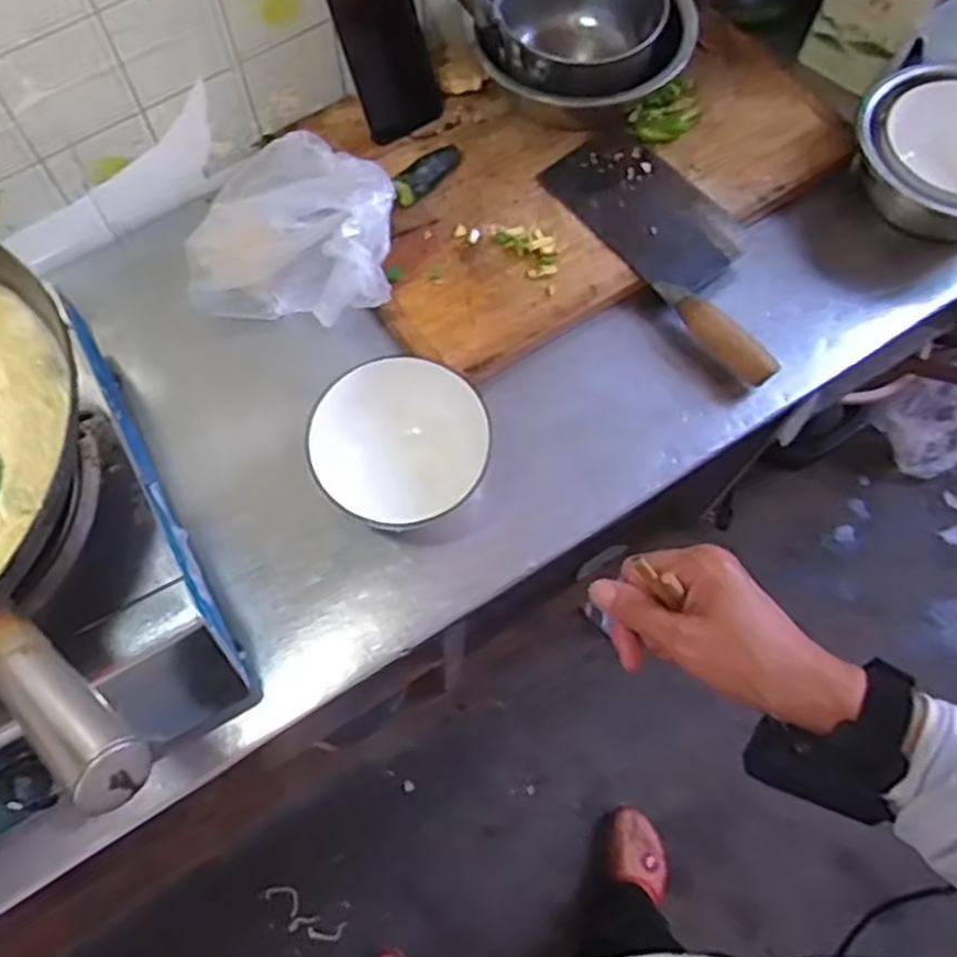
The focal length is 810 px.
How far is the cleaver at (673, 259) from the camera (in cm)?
73.7
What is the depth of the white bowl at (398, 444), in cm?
65.3
